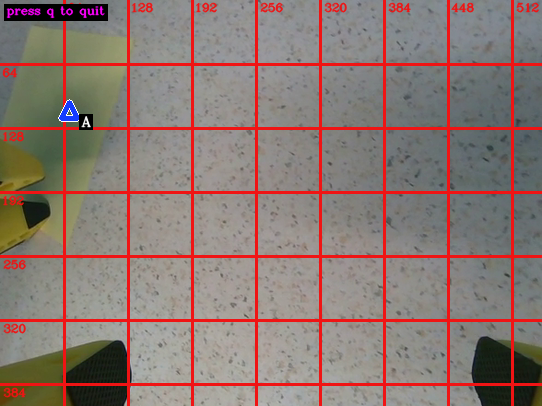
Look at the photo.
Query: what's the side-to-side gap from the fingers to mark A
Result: left 22 cm
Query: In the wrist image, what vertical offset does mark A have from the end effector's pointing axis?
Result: up 2 cm
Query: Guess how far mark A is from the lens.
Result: 35 cm
